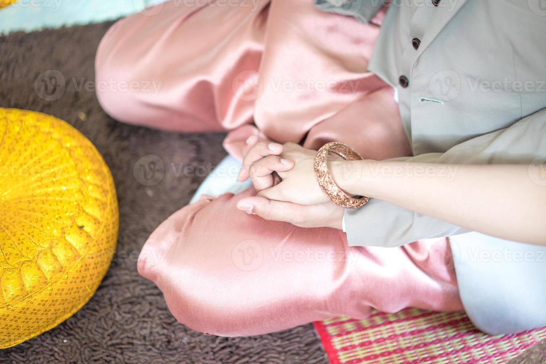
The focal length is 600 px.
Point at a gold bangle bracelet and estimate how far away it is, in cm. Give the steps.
Location: (327, 176)
Endpoints: (327, 143), (345, 208)
Size in the image = sqrt((345 - 327)^2 + (208 - 143)^2) = 67 px
True size: about 8.0 cm
Depth = focal length * true size / size in the image = 600 * 8.0 / 67 = 71.6 cm
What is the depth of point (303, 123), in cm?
84.1
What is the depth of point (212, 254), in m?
0.758
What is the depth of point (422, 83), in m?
0.716
